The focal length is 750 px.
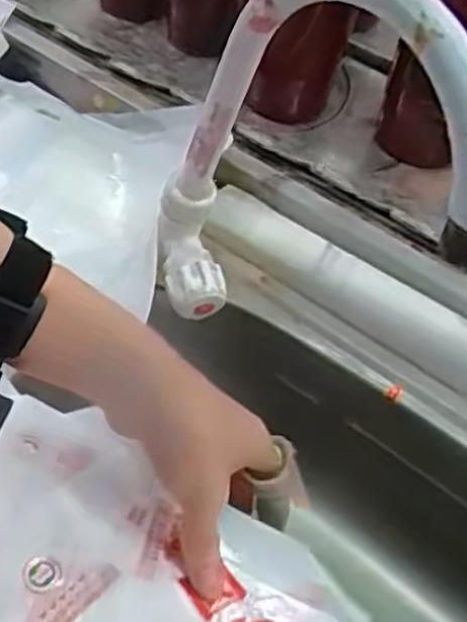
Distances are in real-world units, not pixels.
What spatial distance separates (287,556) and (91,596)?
11.9 cm

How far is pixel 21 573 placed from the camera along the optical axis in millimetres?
394

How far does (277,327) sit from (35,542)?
0.796 feet

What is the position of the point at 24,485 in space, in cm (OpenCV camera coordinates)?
(-12.0, 10.0, 42.7)

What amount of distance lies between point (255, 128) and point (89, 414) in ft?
1.029

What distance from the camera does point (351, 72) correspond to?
0.746 metres

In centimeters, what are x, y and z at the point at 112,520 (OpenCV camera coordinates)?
(-6.9, 11.9, 42.8)

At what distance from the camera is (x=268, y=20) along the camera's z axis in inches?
14.59

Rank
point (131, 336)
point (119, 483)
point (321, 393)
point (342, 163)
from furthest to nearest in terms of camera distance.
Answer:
point (342, 163)
point (321, 393)
point (119, 483)
point (131, 336)

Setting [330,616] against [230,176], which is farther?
[230,176]

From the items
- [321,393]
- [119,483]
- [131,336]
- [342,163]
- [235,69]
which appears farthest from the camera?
[342,163]

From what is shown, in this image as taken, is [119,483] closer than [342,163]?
Yes

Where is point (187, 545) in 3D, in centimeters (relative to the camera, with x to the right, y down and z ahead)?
(-2.5, 12.4, 40.5)

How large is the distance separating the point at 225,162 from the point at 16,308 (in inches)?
12.63

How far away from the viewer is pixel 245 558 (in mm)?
441

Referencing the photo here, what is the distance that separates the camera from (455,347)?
1.727 feet

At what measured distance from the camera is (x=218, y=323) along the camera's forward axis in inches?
23.17

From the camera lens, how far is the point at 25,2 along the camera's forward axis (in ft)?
2.438

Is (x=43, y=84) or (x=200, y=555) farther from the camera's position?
(x=43, y=84)

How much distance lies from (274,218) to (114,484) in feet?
0.813

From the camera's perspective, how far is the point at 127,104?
25.87 inches

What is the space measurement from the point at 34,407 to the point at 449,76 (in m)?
0.306

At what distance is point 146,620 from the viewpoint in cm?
39.3
